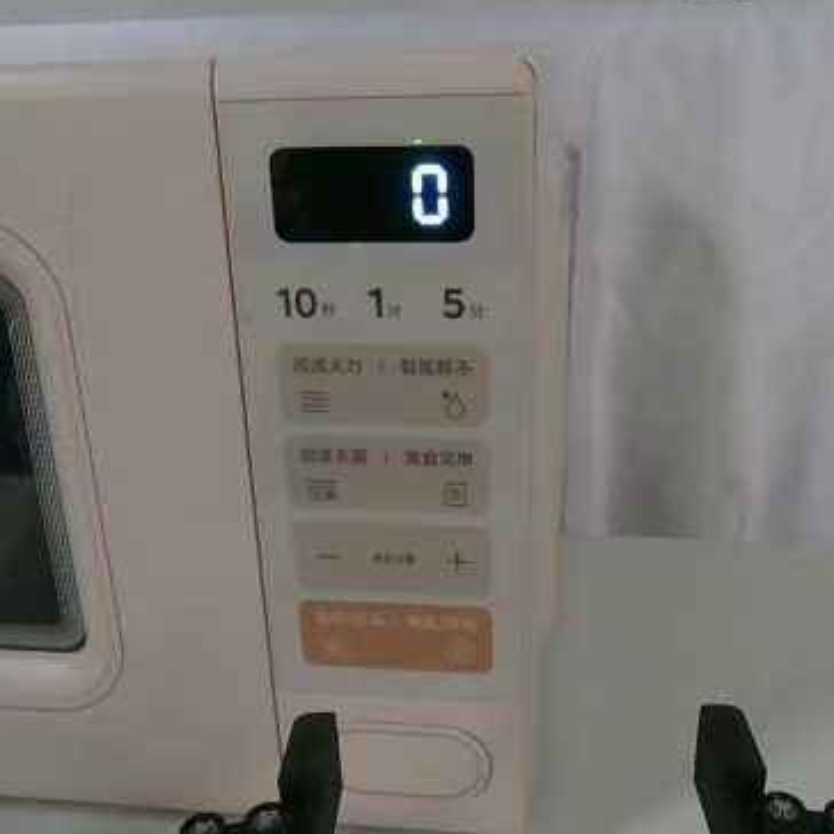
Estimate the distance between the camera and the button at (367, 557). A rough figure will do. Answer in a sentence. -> Its depth is about 10 inches.
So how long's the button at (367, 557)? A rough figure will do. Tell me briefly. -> Around 2 inches, longest side.
